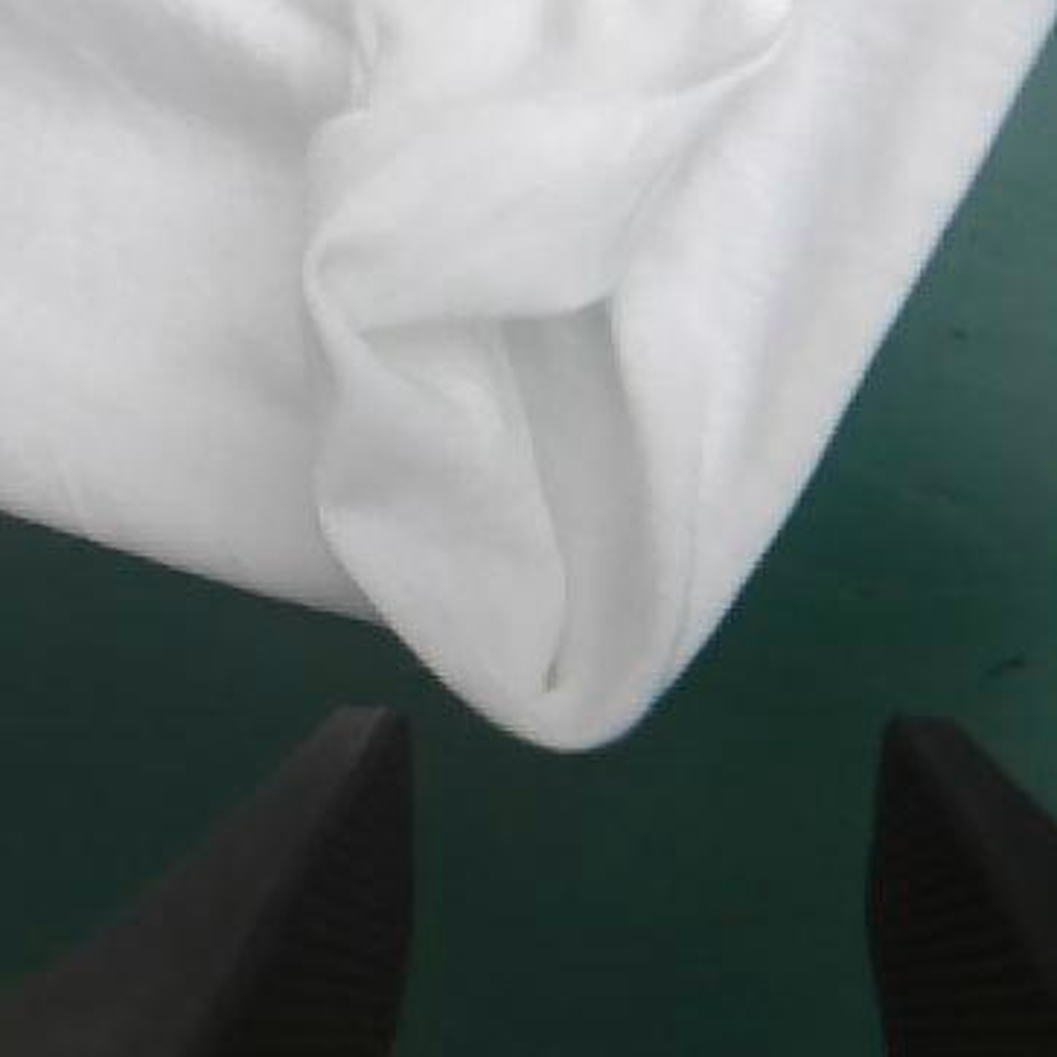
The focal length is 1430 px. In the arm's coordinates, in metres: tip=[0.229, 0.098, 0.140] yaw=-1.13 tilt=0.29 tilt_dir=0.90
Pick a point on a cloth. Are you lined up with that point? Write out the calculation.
Cloth: pixel (400, 216)
Going straight down, the gripper lands at: (685, 680)
Gap right in the picture ≈ -0.034 m
Gap up in the picture ≈ 0.052 m
Picture right, in the arm's axes = (cos(yaw), sin(yaw)) = (cos(-1.13), sin(-1.13)) = (0.427, -0.904)
Picture up, in the arm's axes = (-sin(yaw), cos(yaw)) = (0.904, 0.427)
Move = gap right * picture right + gap up * picture up = -0.034 * (0.427, -0.904) + 0.052 * (0.904, 0.427) = (0.032, 0.053) m
Goal = tip + move = (0.229, 0.098) + (0.032, 0.053) = (0.261, 0.151) m
Length of the move = sqrt(0.032^2 + 0.053^2) = 0.062 m
Lined up (within 0.02 m)? 0.062 >= 0.02, so no
